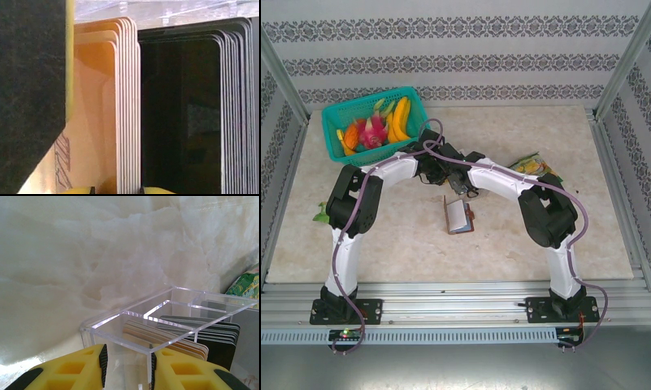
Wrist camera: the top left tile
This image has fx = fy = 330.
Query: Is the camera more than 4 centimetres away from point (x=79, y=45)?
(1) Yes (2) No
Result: 1
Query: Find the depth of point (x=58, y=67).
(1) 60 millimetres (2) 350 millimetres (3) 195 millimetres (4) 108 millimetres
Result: 1
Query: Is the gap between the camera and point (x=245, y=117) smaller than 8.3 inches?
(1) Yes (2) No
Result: 1
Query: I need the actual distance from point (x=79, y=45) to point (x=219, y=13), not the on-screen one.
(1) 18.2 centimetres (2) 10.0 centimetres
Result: 2
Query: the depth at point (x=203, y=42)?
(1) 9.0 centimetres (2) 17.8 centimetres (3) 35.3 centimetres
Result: 1
